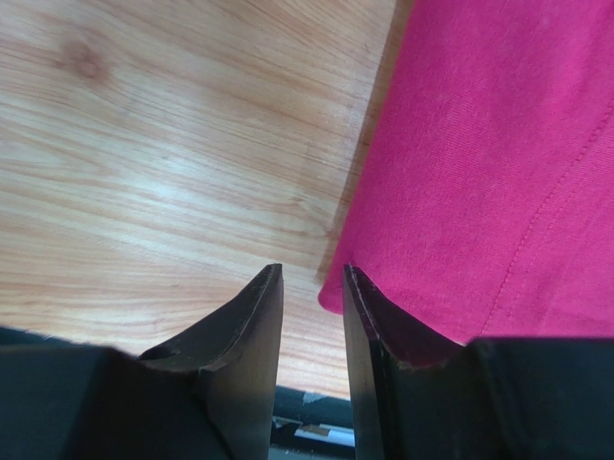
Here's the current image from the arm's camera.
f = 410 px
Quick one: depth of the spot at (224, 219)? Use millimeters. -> Approximately 157 millimeters
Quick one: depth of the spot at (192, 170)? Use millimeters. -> Approximately 149 millimeters
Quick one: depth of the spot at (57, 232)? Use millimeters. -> Approximately 158 millimeters
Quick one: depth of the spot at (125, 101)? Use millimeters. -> Approximately 138 millimeters
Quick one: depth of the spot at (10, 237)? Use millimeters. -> Approximately 158 millimeters
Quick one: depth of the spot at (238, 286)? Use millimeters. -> Approximately 169 millimeters
